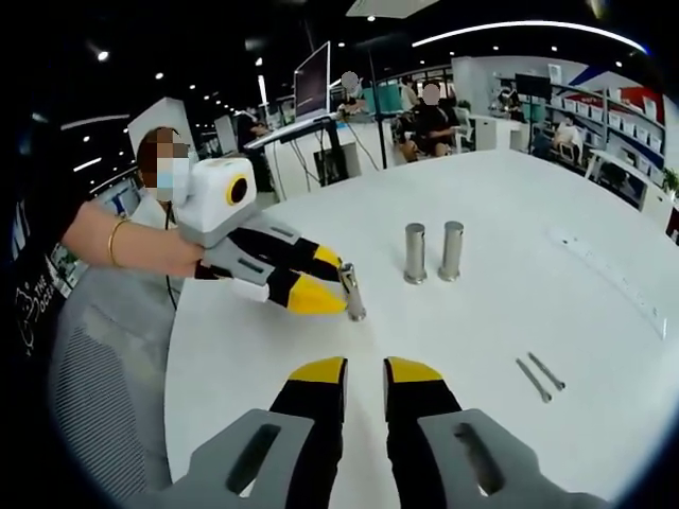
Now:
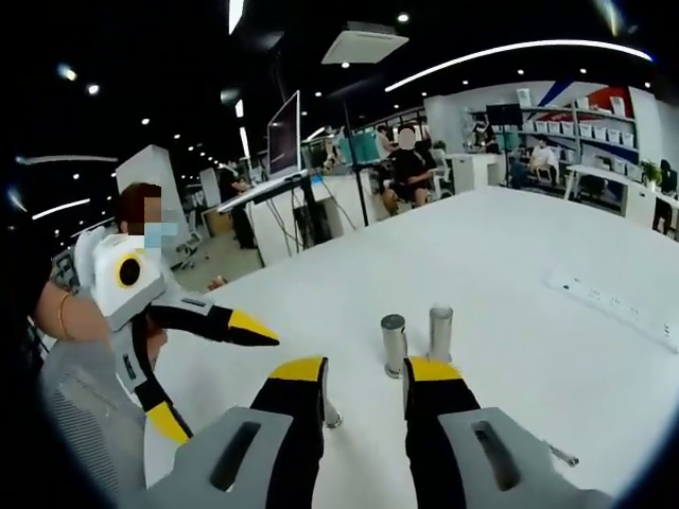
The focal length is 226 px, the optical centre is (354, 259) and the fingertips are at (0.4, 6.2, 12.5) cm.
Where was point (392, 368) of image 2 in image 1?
[410, 274]
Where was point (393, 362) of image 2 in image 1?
[411, 268]
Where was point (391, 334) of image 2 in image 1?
[412, 237]
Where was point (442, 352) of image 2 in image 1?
[453, 267]
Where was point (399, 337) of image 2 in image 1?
[419, 243]
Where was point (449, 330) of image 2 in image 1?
[459, 244]
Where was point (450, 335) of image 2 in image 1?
[460, 248]
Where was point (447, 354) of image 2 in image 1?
[456, 270]
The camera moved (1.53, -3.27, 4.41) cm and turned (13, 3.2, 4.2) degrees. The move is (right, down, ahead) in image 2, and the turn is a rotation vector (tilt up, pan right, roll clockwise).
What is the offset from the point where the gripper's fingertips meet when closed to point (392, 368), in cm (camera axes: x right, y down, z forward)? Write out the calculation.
Same point in image 1: (410, 274)
Lens distortion: too large to triangulate
Depth by eye ≈ 18.2 cm
Right of the camera ≈ 3.4 cm
Down from the camera ≈ 9.7 cm
Offset = (right, down, depth) - fingertips = (3.4, 9.7, 18.2) - (0.4, 6.2, 12.5) = (3.0, 3.5, 5.7) cm
Between the fingers? no
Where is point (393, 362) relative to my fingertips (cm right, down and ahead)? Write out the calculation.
Same point in image 1: (411, 268)
Lens distortion: too large to triangulate
Depth by eye ≈ 17.7 cm
Right of the camera ≈ 3.3 cm
Down from the camera ≈ 8.8 cm
Offset = (right, down, depth) - fingertips = (3.3, 8.8, 17.7) - (0.4, 6.2, 12.5) = (2.9, 2.6, 5.2) cm
Between the fingers? no
